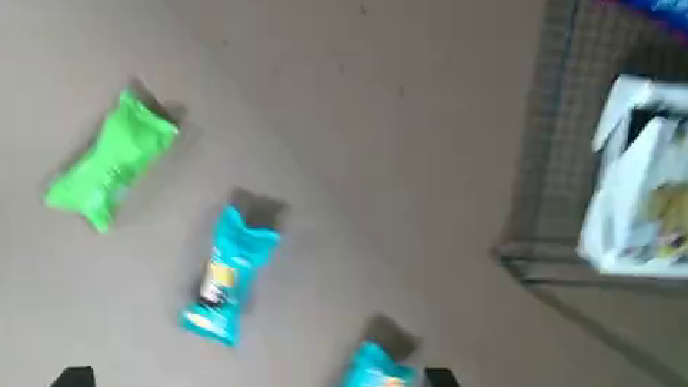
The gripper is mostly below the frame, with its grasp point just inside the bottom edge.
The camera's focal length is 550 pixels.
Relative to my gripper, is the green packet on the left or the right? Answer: left
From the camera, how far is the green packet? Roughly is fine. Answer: 48 cm
